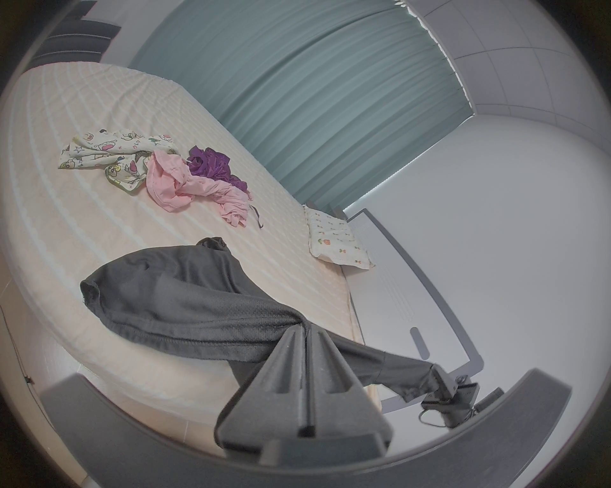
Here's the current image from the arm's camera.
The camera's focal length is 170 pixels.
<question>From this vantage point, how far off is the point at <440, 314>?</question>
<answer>55.8 cm</answer>
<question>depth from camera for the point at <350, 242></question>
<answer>111.3 cm</answer>
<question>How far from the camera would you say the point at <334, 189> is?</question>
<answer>175.6 cm</answer>
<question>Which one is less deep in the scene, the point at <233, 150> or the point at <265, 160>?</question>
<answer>The point at <233, 150></answer>
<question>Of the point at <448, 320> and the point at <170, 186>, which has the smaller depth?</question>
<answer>The point at <170, 186></answer>
